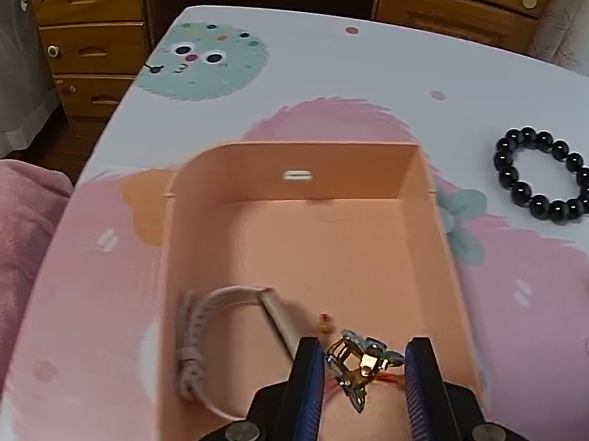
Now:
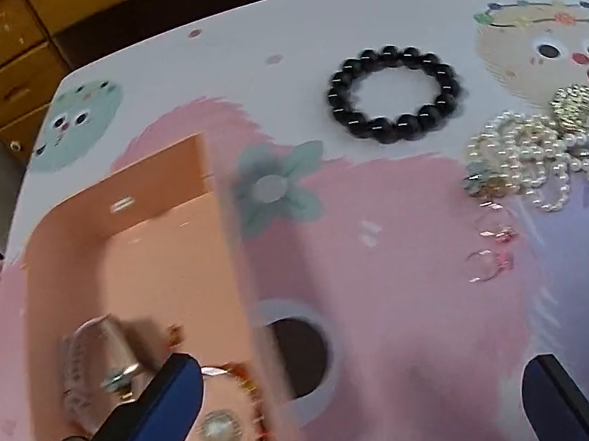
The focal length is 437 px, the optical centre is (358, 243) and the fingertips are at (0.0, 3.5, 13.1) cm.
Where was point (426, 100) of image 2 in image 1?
[571, 193]
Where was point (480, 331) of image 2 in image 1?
out of view
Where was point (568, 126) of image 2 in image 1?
out of view
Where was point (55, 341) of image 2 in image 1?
[179, 295]
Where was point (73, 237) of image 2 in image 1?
[221, 185]
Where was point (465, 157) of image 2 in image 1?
out of view
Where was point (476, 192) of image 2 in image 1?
out of view
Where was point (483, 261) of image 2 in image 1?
out of view
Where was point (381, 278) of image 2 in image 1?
[528, 334]
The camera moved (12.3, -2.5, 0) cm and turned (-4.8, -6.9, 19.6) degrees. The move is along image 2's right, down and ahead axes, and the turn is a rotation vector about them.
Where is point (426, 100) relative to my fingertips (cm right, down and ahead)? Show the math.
Match in image 1: (571, 193)
Lens distortion: too large to triangulate
Estimated depth ~ 28.1 cm
Right of the camera ~ 4.6 cm
Down from the camera ~ -9.7 cm
Offset = (right, down, depth) - fingertips = (4.6, -9.7, 28.1) - (0.0, 3.5, 13.1) = (4.6, -13.2, 15.0) cm
Would closing now pinch that exact spot? no
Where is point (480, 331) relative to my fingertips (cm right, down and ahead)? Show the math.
Match in image 1: out of view, so can't triangulate
Estimated depth ~ 20.3 cm
Right of the camera ~ 5.9 cm
Down from the camera ~ 4.3 cm
Offset = (right, down, depth) - fingertips = (5.9, 4.3, 20.3) - (0.0, 3.5, 13.1) = (5.9, 0.8, 7.2) cm
Would closing now pinch that exact spot? no
